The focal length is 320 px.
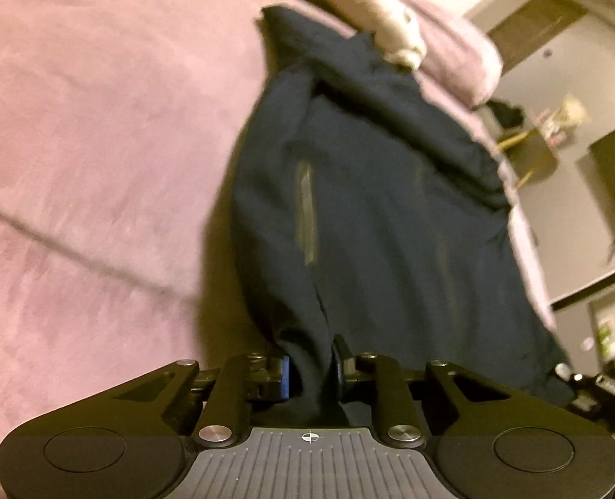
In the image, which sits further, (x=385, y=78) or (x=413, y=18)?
(x=413, y=18)

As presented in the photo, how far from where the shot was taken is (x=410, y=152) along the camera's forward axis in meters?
0.397

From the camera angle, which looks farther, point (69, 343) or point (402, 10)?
point (402, 10)

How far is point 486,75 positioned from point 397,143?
30.21 inches

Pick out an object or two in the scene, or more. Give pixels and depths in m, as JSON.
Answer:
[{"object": "purple blanket", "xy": [86, 152], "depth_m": 0.168}, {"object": "dark navy garment", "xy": [372, 220], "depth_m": 0.267}]

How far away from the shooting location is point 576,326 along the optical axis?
117.5cm

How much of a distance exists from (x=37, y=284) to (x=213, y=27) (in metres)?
0.364

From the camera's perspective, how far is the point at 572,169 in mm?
1679

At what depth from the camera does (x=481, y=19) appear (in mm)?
2592

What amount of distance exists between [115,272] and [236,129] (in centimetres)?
15.8

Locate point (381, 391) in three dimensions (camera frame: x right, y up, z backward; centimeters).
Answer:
(1.9, -3.7, -7.7)

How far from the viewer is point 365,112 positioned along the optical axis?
369mm

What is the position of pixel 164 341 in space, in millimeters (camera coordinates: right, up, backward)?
(-76, -48, -154)

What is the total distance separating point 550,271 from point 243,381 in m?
2.281

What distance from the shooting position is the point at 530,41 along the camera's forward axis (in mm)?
2197

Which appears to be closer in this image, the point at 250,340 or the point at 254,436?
the point at 254,436

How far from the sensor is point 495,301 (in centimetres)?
34.4

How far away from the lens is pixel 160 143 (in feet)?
0.676
